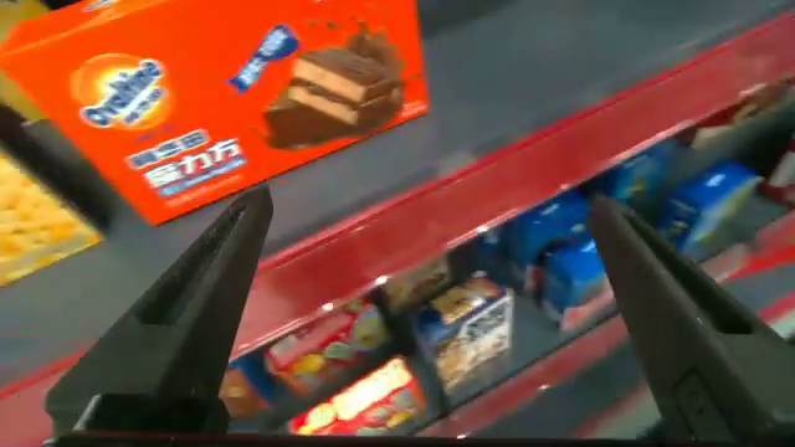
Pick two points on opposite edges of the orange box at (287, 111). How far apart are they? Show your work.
Physical size ≈ 18.7 cm
Edge pixels: (44, 111), (424, 111)
Size in the image = 424 − 44 = 380 px
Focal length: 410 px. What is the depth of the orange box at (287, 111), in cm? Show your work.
Depth = focal length × physical size ÷ size in the image = 410 × 18.7 ÷ 380 = 20.2 cm
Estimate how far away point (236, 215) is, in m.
0.110
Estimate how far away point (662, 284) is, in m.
0.089
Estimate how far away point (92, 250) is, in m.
0.225
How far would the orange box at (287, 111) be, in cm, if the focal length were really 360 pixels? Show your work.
Depth = focal length × physical size ÷ size in the image = 360 × 18.7 ÷ 380 = 17.7 cm
